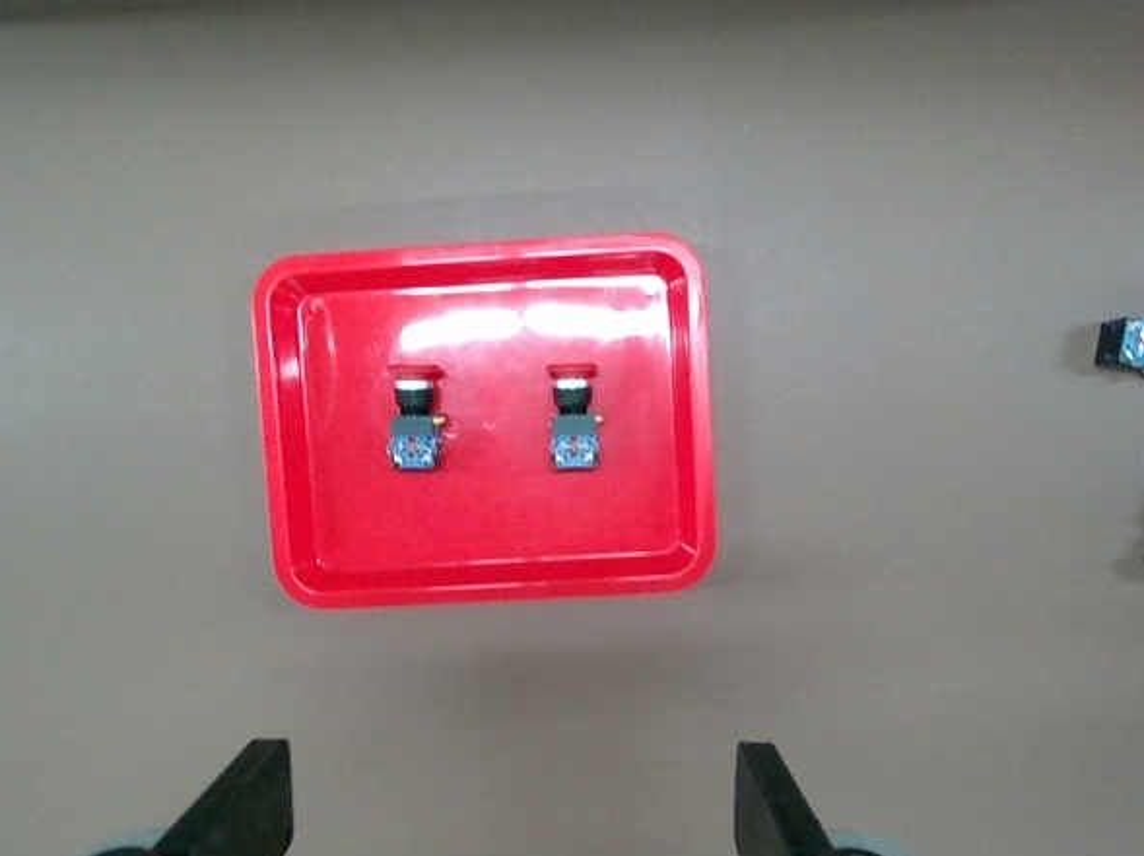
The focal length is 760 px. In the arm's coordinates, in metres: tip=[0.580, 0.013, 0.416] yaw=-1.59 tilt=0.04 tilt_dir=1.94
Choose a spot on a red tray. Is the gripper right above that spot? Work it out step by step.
Red tray: pixel (494, 525)
Going straight down, the gripper lands at: (568, 498)
Gap right in the image ≈ -0.059 m
Gap up in the image ≈ -0.019 m
Image right, in the arm's axes = (cos(yaw), sin(yaw)) = (cos(-1.59), sin(-1.59)) = (-0.019, -1.000)
Image up, in the arm's axes = (-sin(yaw), cos(yaw)) = (1.000, -0.019)
Move = gap right × image right + gap up × image up = -0.059 × (-0.019, -1.000) + (-0.019) × (1.000, -0.019) = (-0.018, 0.059) m
Target = tip + move = (0.580, 0.013) + (-0.018, 0.059) = (0.562, 0.072) m
Length of the move = √((-0.018)² + 0.059²) = 0.062 m
Lined up (within 0.02 m)? 0.062 ≥ 0.02, so no
